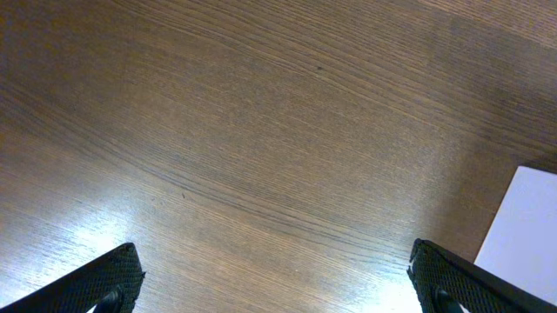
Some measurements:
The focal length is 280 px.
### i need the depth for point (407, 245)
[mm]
I'd say 312 millimeters.

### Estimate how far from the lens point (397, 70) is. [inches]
Around 11.2 inches.

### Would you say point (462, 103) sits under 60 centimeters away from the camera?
Yep.

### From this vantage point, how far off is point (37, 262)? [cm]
Looks like 36.0 centimeters.

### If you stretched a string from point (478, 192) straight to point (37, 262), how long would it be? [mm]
approx 534 millimeters

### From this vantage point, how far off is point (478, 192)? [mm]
296 millimeters from the camera.

